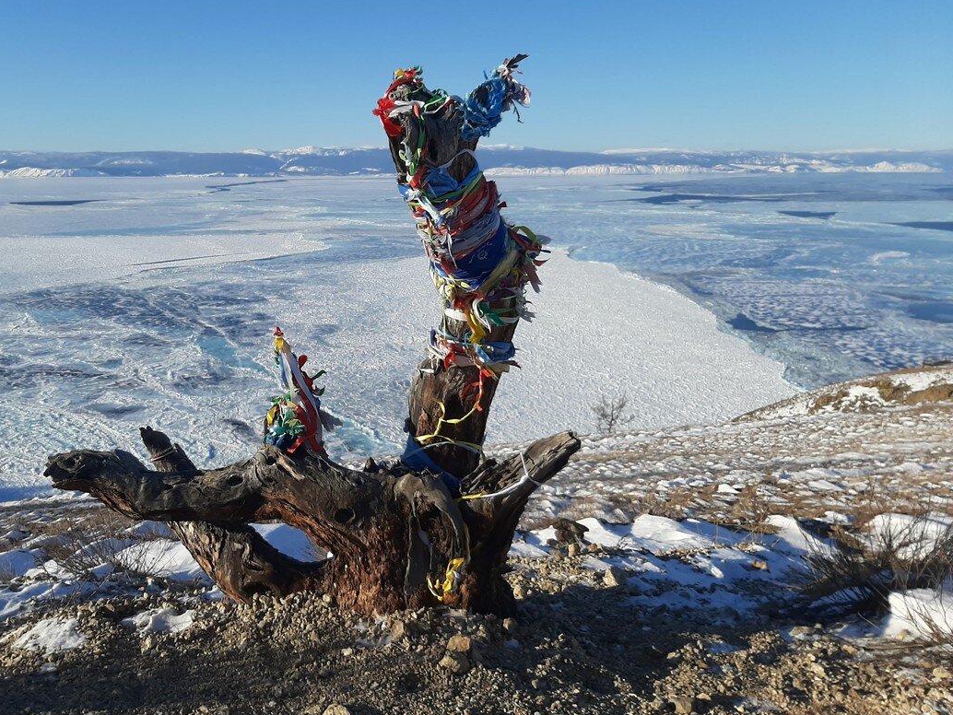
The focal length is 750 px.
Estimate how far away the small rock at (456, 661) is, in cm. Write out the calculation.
Edge pixels: (438, 663), (471, 663)
Actual size ~ 11.3 cm
Size in the image = 471 - 438 = 33 px
Depth = focal length * actual size / size in the image = 750 * 11.3 / 33 = 256.8 cm
